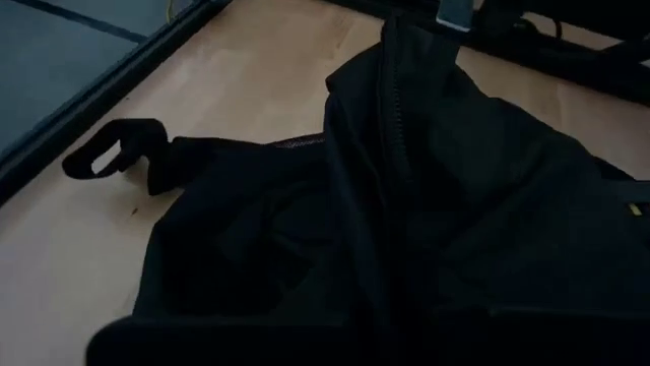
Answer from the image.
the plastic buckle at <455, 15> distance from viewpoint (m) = 0.492
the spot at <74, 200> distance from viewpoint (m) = 0.265
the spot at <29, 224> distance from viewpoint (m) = 0.248
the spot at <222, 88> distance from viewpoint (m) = 0.367
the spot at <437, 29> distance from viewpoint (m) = 0.484
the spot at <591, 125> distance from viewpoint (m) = 0.428
